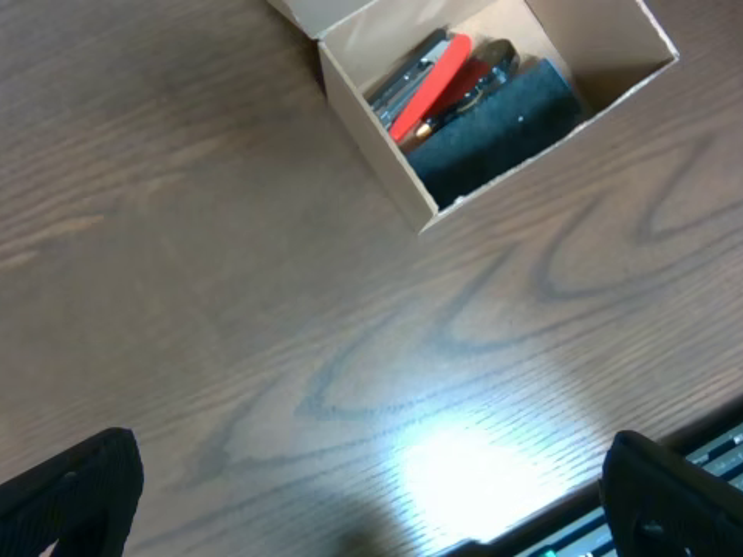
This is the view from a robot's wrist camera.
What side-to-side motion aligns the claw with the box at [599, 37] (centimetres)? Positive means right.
+17.0
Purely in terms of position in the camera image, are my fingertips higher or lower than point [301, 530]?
higher
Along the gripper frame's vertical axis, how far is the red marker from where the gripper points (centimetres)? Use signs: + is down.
-4.8
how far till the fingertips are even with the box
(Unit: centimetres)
33.6
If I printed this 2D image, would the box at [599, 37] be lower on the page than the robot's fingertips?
no
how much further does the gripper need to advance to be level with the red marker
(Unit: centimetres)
35.8
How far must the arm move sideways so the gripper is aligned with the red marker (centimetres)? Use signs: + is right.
+6.3
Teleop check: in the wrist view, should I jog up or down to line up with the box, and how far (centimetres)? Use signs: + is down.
-7.0
